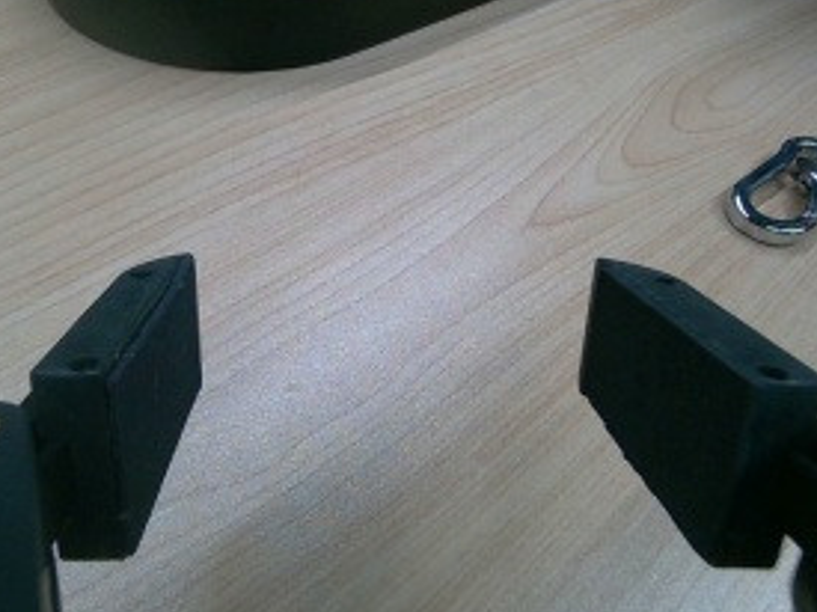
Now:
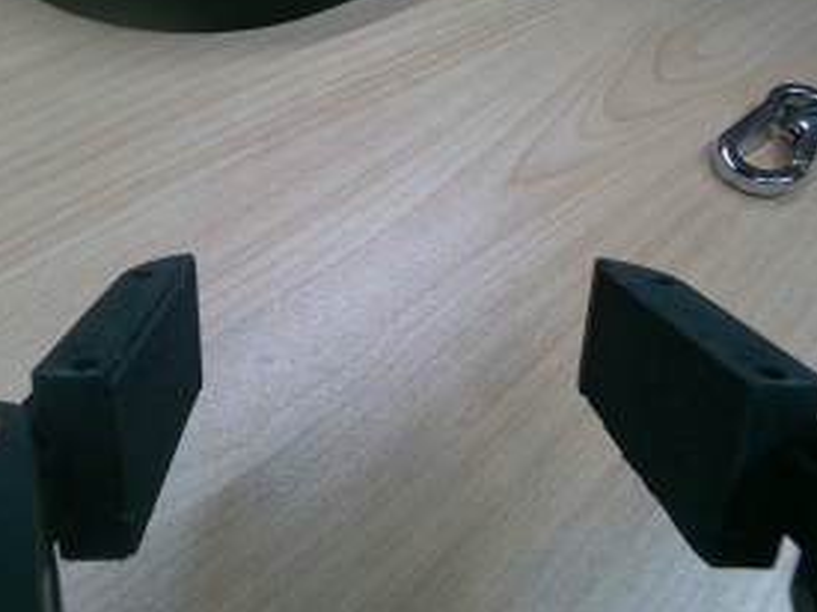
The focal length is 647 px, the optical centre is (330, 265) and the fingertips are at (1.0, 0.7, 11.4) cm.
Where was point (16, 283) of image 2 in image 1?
[59, 307]
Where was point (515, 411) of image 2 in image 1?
[531, 446]
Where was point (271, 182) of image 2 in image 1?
[301, 218]
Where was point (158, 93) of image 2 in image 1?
[196, 129]
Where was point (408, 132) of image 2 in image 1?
[432, 173]
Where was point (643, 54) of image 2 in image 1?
[659, 103]
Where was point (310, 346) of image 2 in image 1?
[335, 377]
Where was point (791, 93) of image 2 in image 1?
[803, 146]
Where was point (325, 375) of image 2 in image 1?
[349, 406]
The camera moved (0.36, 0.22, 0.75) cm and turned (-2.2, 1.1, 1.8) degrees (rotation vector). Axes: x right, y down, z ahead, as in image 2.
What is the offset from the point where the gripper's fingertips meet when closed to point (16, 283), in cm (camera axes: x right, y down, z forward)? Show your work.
Same point in image 1: (59, 307)
Lens distortion: small
Without the rotation = (59, 307) rotated by (2.2, -1.1, -1.8) degrees = (46, 291)
Shift in x = 46 - 16 = 30 px
Pixels from centre = 46 - 330 = -284 px
Depth = (focal length * move right - pixels from centre * move ahead) / shift = (647 * 0.36 - (-284) * 0.75) / 30 = (232.92 - (-213)) / 30 = 445.92 / 30 = 14.9 cm
Right of the camera = (x - centre x) * depth / focal length = (16 - 330) * 14.9 / 647 = -7.2 cm
Down from the camera = (y - centre y) * depth / focal length = (283 - 265) * 14.9 / 647 = 0.4 cm
From the fingertips = (right, down, depth) - fingertips = (-7.2, 0.4, 14.9) - (1.0, 0.7, 11.4) = (-8.2, -0.3, 3.5) cm
If I closed now, would that point be between the fingertips? no
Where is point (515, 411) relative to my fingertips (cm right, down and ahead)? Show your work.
Same point in image 1: (531, 446)
Lens distortion: small
Without the rotation = (531, 446) rotated by (2.2, -1.1, -1.8) degrees = (521, 412)
Shift in x = 521 - 515 = 6 px, too small to triangulate
Depth by eye ~ 13.3 cm
Right of the camera = (x - centre x) * depth / focal length = (515 - 330) * 13.3 / 647 = 3.8 cm
Down from the camera = (y - centre y) * depth / focal length = (411 - 265) * 13.3 / 647 = 3.0 cm
From the fingertips = (right, down, depth) - fingertips = (3.8, 3.0, 13.3) - (1.0, 0.7, 11.4) = (2.8, 2.3, 1.9) cm
If I closed now, would that point be between the fingertips? no
